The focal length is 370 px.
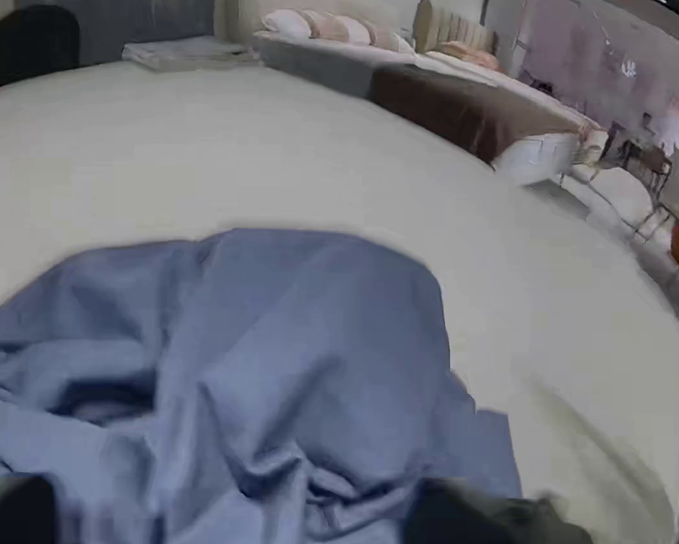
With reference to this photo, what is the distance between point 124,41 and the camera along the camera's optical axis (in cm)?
195.7

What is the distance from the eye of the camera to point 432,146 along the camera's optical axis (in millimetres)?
625

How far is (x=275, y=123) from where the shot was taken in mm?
539

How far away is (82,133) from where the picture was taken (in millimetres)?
420

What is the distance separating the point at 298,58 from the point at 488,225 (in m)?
2.091

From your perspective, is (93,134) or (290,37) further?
(290,37)

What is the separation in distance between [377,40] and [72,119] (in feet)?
9.649

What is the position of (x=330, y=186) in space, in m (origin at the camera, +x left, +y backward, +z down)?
(0.008, -0.400, -0.093)

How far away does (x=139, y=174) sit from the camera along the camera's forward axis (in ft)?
1.129

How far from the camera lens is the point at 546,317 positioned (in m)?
0.321

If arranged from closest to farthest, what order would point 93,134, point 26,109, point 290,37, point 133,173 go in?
point 133,173
point 93,134
point 26,109
point 290,37

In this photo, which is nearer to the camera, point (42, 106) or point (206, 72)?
point (42, 106)

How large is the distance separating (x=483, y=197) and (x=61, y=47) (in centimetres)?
171.7

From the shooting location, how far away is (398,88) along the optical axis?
5.316ft

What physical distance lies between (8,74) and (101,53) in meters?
1.146

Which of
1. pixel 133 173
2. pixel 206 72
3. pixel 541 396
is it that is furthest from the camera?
pixel 206 72

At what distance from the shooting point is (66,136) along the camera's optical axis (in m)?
0.406

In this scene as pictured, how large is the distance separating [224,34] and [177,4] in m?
0.466

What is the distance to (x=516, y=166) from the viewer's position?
5.477 ft

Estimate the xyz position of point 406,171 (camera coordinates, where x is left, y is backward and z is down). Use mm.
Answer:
(-94, -490, -134)

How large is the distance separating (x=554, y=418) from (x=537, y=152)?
79.30 inches

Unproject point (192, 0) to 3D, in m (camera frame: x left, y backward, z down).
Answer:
(0.910, -2.120, -2.045)

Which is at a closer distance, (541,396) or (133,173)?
(541,396)
